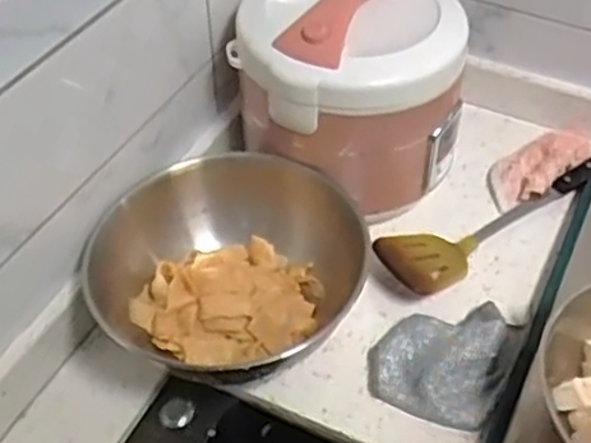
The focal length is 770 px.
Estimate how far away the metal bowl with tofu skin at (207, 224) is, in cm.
70.8
